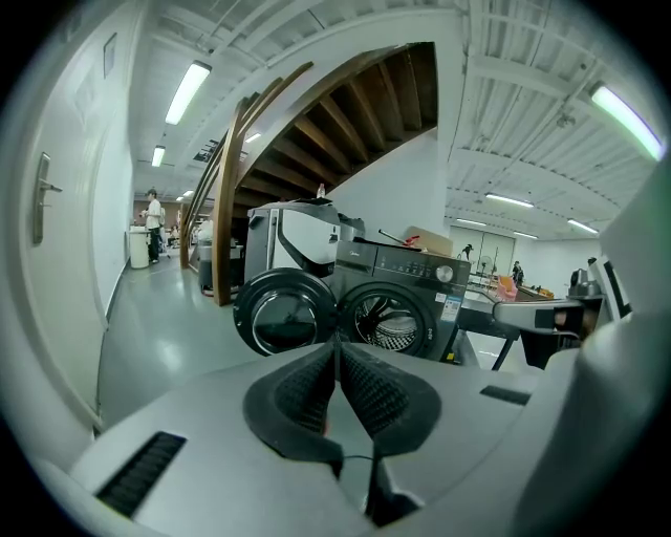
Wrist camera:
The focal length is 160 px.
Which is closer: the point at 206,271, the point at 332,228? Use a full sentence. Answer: Looking at the point at 206,271 and the point at 332,228, what sits nearer the lens is the point at 332,228.
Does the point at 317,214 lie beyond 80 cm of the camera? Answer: Yes
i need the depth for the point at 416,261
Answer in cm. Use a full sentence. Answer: The camera's distance to the point at 416,261 comes out to 61.0 cm.
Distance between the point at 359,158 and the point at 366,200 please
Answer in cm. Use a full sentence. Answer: The actual distance between the point at 359,158 and the point at 366,200 is close to 60.2 cm.
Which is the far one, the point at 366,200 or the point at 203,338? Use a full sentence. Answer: Of the point at 366,200 and the point at 203,338, the one farther from the camera is the point at 366,200.
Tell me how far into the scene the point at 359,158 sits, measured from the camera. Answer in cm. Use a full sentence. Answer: The camera sees the point at 359,158 at a depth of 194.7 cm.
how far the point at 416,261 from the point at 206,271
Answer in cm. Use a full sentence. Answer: The direct distance between the point at 416,261 and the point at 206,271 works out to 229.8 cm.
